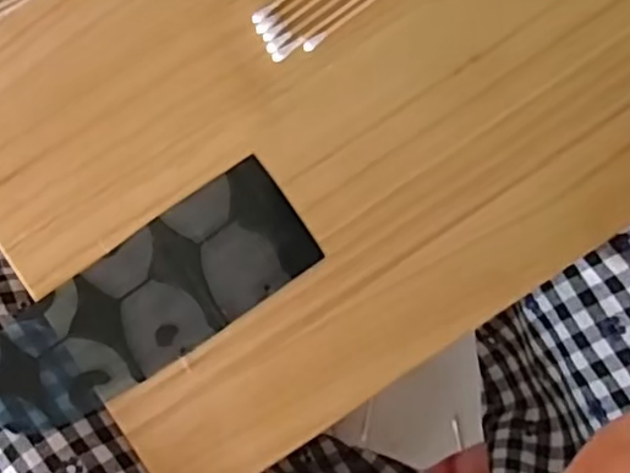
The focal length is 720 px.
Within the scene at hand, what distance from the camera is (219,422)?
348mm

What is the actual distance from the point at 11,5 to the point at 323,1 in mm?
149

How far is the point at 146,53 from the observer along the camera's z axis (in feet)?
1.10

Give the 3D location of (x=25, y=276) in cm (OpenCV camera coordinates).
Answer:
(-14.4, 2.0, 34.0)

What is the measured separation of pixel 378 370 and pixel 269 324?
54 millimetres

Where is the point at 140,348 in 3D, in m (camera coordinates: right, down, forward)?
(-0.086, 0.054, 0.343)

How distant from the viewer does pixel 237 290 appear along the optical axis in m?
0.34

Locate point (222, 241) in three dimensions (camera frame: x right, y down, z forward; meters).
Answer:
(-0.046, 0.002, 0.344)

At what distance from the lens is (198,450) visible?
0.35 metres

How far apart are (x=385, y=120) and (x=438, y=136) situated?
1.00 inches

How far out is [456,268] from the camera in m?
0.35

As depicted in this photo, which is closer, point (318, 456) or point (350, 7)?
point (350, 7)

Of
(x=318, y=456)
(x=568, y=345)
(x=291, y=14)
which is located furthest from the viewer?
(x=318, y=456)

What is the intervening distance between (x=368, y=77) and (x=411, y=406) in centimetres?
60.2

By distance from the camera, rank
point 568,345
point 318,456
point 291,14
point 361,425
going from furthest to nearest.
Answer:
point 361,425 → point 318,456 → point 568,345 → point 291,14

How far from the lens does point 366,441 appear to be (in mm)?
894

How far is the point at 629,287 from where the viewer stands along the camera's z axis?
0.36 m

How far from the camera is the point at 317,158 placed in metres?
0.34

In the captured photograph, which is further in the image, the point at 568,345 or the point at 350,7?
the point at 568,345

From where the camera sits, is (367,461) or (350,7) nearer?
(350,7)

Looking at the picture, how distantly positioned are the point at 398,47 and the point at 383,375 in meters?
0.15

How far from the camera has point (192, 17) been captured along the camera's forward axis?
0.34m

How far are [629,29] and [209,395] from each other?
0.26 m
